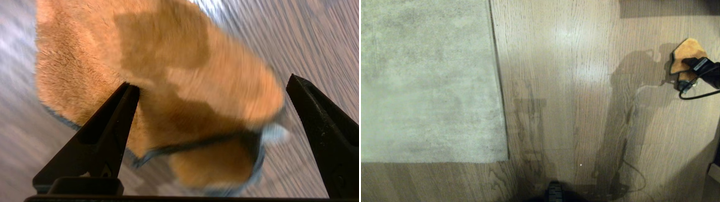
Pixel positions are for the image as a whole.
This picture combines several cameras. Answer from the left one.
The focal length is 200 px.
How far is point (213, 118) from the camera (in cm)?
13.4
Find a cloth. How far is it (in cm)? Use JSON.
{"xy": [162, 80], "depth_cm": 12.4}
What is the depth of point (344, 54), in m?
0.163
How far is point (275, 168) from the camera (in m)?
0.182
